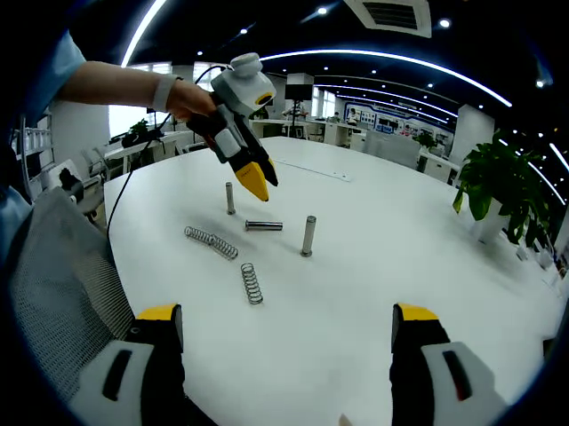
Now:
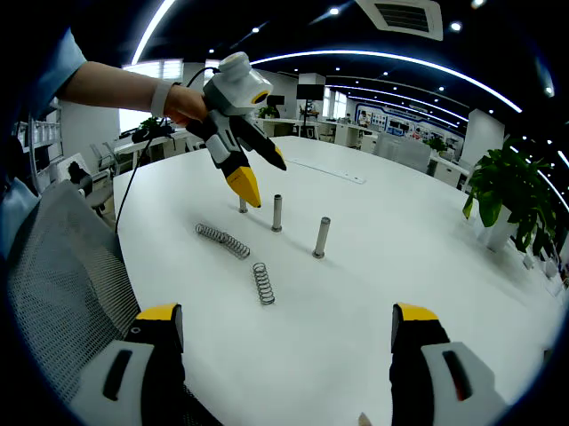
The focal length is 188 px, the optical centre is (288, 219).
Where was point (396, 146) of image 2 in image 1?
[385, 144]
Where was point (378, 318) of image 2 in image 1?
[367, 314]
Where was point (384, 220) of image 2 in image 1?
[372, 217]
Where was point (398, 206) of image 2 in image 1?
[387, 202]
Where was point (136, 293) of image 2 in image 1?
[128, 297]
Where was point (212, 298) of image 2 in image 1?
[201, 299]
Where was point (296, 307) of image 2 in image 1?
[284, 306]
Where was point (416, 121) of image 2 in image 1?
[405, 118]
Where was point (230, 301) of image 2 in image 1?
[220, 302]
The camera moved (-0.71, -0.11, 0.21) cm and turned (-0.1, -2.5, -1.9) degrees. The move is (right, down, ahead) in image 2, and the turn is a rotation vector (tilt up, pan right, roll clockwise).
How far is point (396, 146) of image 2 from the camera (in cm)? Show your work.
In image 1: (385, 144)
Lens distortion: too large to triangulate
Depth ≈ 117.3 cm
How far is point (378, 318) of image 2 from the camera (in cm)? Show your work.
In image 1: (367, 314)
Lens distortion: too large to triangulate
Depth ≈ 17.1 cm
